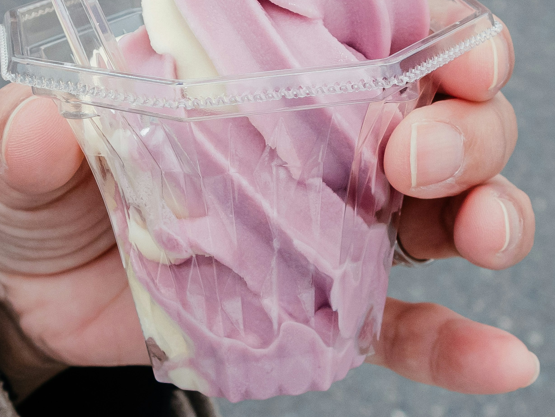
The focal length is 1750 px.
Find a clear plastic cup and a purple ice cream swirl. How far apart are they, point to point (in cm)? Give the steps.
Clear plastic cup: at (246, 195), depth ≈ 32.6 cm
Purple ice cream swirl: at (265, 10), depth ≈ 34.0 cm
Gap in the image plane ≈ 3.5 cm
Depth gap = 34.0 - 32.6 = 1.4 cm
Straight-line distance = sqrt(gap in the image plane^2 + depth gap^2) = sqrt(3.5^2 + 1.4^2) = 3.8 cm
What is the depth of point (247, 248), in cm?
32.9
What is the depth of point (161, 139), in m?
0.325
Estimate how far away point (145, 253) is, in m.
0.339
